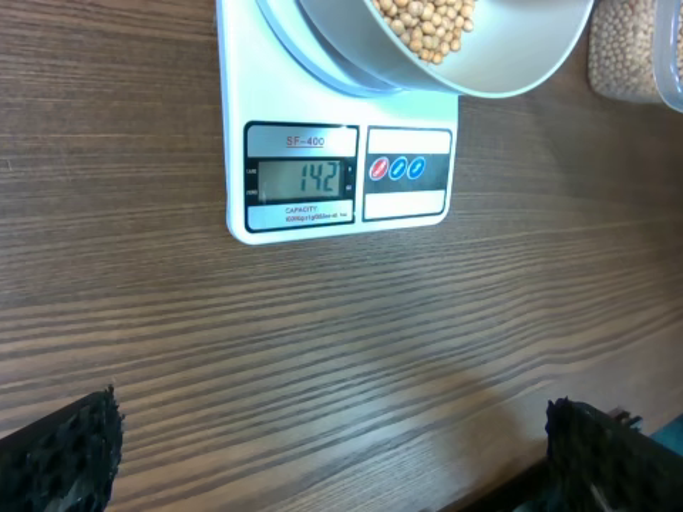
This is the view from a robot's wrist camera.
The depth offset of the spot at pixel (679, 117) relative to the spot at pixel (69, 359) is two hundred ninety-four millimetres.
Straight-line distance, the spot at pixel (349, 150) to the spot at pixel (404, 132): forty millimetres.
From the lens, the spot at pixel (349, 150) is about two hundred fifty-six millimetres away.
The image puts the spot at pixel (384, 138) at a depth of two hundred sixty-seven millimetres.
